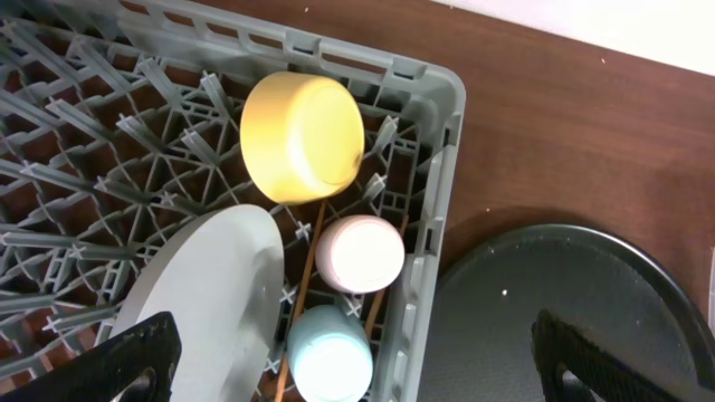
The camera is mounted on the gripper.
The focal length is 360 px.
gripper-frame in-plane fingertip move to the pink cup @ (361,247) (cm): right 0.3, down 8.1
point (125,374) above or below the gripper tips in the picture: below
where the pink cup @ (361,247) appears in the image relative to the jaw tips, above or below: above
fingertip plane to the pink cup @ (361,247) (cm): 16.3
